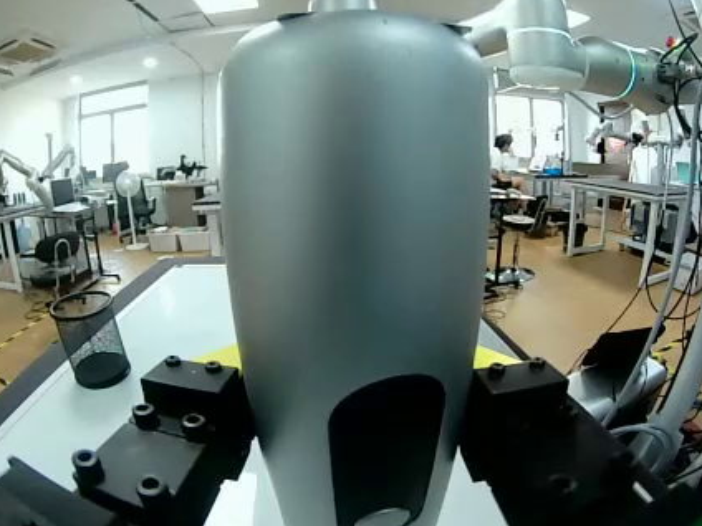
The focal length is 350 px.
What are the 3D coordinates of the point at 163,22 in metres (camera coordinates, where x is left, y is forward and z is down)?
(2.095, 2.721, -2.514)

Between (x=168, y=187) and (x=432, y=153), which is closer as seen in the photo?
(x=432, y=153)

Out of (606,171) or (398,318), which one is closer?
(398,318)

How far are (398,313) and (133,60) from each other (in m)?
5.28

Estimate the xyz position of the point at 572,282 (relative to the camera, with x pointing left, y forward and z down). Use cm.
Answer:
(-175.8, 240.9, 21.0)

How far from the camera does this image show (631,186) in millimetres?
2360

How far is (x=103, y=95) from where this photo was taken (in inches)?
175.01

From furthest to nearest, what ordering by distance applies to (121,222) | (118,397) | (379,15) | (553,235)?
(121,222) > (553,235) > (118,397) > (379,15)

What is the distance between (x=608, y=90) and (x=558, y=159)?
159.54 inches

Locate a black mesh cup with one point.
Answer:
(90, 336)

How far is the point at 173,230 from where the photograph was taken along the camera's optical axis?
372.4cm

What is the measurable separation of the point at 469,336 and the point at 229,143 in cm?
6.5

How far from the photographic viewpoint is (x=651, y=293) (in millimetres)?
1937

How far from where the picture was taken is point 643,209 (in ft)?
8.79

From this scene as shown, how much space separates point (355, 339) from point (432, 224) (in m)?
0.03

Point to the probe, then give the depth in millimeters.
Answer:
(351, 272), 60 millimeters

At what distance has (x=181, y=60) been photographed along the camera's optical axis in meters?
3.92

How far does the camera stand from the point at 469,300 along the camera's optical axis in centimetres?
7.0

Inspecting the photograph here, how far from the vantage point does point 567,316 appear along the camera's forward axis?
1915mm
